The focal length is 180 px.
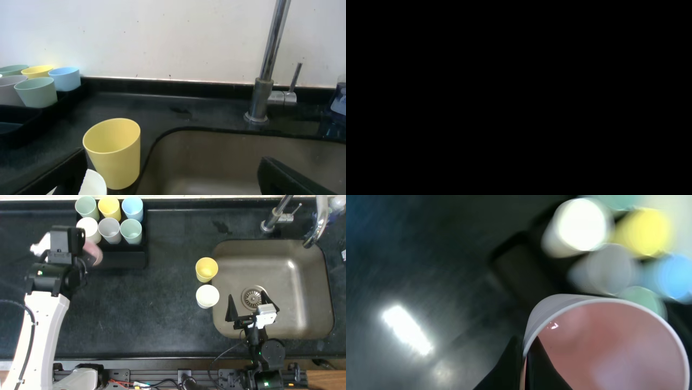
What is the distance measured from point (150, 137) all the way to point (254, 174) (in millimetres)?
211

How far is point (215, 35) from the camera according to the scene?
450 mm

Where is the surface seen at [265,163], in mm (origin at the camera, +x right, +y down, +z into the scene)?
(49, 33, 92)

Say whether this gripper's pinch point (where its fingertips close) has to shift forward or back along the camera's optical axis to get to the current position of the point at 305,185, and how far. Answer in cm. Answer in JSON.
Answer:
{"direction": "back", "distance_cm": 3.1}

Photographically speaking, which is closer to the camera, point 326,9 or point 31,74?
point 326,9

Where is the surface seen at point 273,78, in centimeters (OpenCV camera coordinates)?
(27.7, -5.7, 48.1)

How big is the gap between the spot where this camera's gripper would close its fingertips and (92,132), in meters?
0.193

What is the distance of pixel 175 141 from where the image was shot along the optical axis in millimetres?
362

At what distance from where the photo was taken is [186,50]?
1.567ft

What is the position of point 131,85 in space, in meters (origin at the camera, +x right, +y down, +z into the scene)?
(-0.122, -0.042, 0.535)

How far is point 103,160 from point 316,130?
42.6cm

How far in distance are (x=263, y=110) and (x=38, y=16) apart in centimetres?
64.6

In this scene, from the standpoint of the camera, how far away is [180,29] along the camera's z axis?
1.494 feet

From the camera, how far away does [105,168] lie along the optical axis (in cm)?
22.8

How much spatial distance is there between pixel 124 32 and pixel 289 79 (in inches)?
18.28

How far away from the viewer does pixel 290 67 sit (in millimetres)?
462

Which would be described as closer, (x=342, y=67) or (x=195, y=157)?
(x=195, y=157)

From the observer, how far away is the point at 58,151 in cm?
34.1

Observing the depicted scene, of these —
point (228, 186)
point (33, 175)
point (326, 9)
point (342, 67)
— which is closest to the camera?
point (33, 175)

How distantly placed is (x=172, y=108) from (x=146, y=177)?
0.714 feet

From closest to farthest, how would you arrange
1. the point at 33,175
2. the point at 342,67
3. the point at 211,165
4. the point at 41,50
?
the point at 33,175, the point at 211,165, the point at 342,67, the point at 41,50

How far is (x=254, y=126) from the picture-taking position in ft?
1.298

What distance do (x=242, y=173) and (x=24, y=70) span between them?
62.3 centimetres

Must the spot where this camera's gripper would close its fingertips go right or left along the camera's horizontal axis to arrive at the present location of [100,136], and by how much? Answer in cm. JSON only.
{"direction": "left", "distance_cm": 10.7}

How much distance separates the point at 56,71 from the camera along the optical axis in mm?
503

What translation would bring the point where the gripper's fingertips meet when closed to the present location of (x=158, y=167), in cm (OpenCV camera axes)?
(-2.5, 9.1, 22.8)
